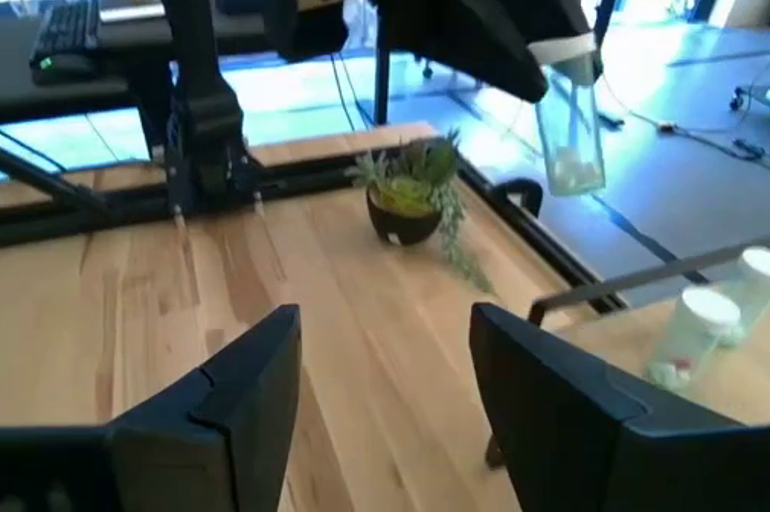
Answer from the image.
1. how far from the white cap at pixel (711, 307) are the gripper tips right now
The white cap at pixel (711, 307) is located 22.7 cm from the end effector's fingertips.
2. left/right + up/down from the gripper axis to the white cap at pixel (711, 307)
Aligning the claw with the white cap at pixel (711, 307) in the tool frame takes 17.6 cm to the right and 6.6 cm down.
